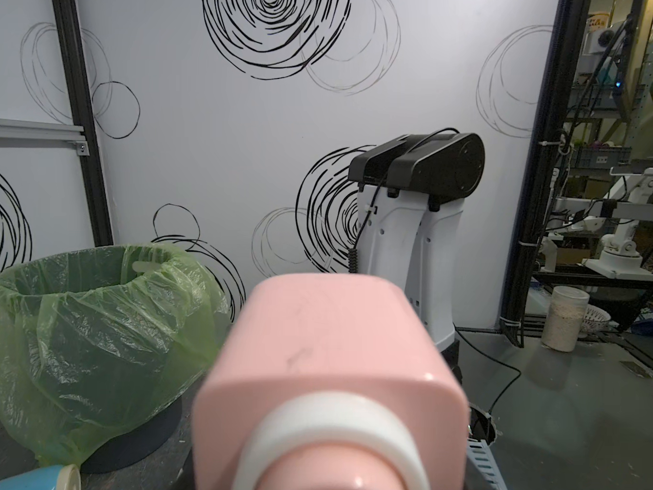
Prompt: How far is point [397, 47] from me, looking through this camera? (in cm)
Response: It's roughly 67.2 cm from the lens.

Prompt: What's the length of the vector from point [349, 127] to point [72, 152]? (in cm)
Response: Roughly 64.2 cm in a straight line.

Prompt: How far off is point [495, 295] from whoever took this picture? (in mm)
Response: That's 768 mm.

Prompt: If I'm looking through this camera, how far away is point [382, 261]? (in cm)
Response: Looks like 33.3 cm.

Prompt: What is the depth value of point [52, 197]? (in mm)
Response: It's 706 mm away.

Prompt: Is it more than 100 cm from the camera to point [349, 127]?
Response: No

